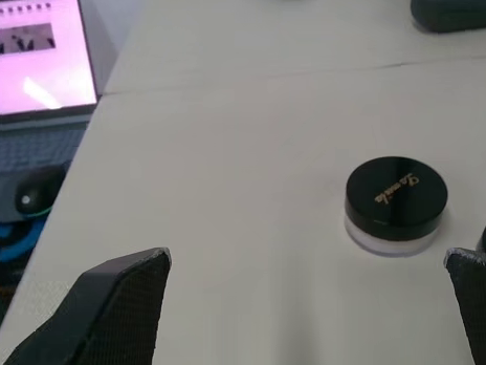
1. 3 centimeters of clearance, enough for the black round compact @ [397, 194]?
No
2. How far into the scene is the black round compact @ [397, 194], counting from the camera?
~21.1 centimeters
